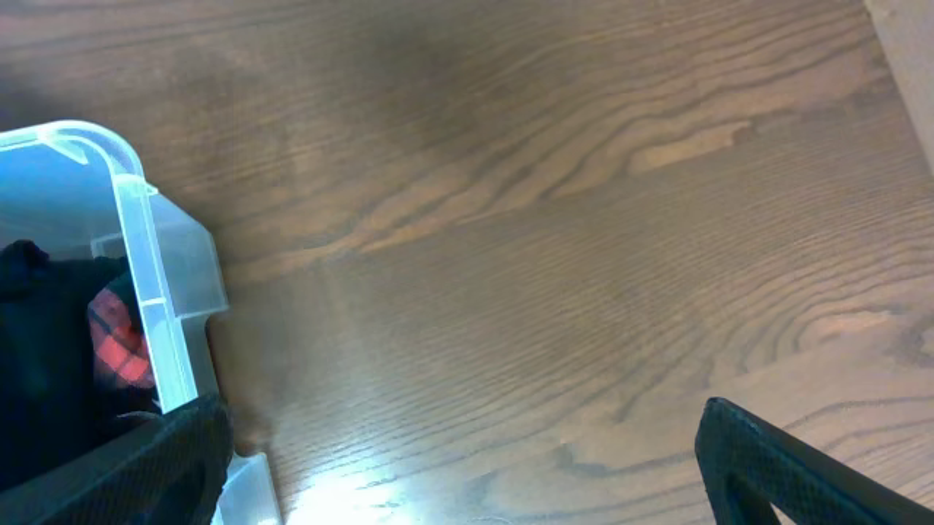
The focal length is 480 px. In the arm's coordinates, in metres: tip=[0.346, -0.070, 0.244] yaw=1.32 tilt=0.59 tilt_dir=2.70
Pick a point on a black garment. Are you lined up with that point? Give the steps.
Black garment: at (50, 289)
Spot straight below the gripper: (420, 361)
Gap right in the picture ≈ -0.195 m
Gap up in the picture ≈ 0.042 m
Picture right, in the arm's axes = (cos(yaw), sin(yaw)) = (cos(1.32), sin(1.32)) = (0.248, 0.969)
Picture up, in the arm's axes = (-sin(yaw), cos(yaw)) = (-0.969, 0.248)
Move = gap right * picture right + gap up * picture up = -0.195 * (0.248, 0.969) + 0.042 * (-0.969, 0.248) = (-0.089, -0.179) m
New position = tip + move = (0.346, -0.070) + (-0.089, -0.179) = (0.257, -0.249) m
Distance to move = sqrt((-0.089)^2 + (-0.179)^2) = 0.200 m
Lined up (within 0.02 m)? 0.200 >= 0.02, so no
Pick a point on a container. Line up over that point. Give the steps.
Container: at (82, 204)
Spot straight below the gripper: (420, 361)
Gap right in the picture ≈ -0.199 m
Gap up in the picture ≈ 0.093 m
Picture right, in the arm's axes = (cos(yaw), sin(yaw)) = (cos(1.32), sin(1.32)) = (0.248, 0.969)
Picture up, in the arm's axes = (-sin(yaw), cos(yaw)) = (-0.969, 0.248)
Move = gap right * picture right + gap up * picture up = -0.199 * (0.248, 0.969) + 0.093 * (-0.969, 0.248) = (-0.139, -0.170) m
New position = tip + move = (0.346, -0.070) + (-0.139, -0.170) = (0.207, -0.240) m
Distance to move = sqrt((-0.139)^2 + (-0.170)^2) = 0.220 m
Lined up already (within 0.02 m)? 0.220 >= 0.02, so no
